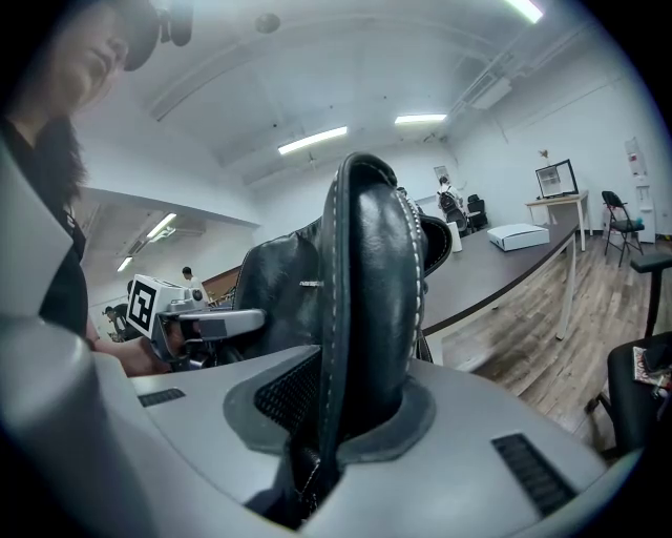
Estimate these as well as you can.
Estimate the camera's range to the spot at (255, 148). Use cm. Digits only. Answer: 254.6
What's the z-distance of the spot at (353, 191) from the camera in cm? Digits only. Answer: 8.9
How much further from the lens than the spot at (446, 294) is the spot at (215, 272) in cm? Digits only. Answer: 348.8
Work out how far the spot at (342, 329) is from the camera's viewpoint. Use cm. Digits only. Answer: 8.2
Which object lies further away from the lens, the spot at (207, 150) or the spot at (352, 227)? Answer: spot at (207, 150)
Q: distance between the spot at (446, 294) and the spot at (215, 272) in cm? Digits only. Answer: 516.6
